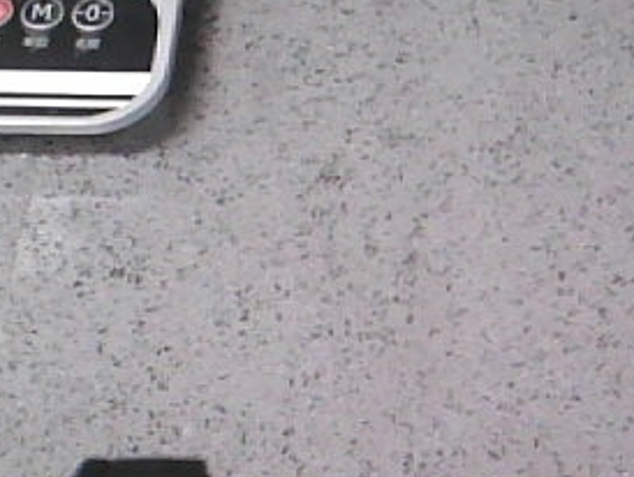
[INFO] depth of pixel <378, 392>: 29.6 cm
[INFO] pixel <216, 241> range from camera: 32.3 cm
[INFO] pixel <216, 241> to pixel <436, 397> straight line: 7.7 cm
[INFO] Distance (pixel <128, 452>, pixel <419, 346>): 7.9 cm
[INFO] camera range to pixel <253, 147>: 33.6 cm
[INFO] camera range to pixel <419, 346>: 30.1 cm
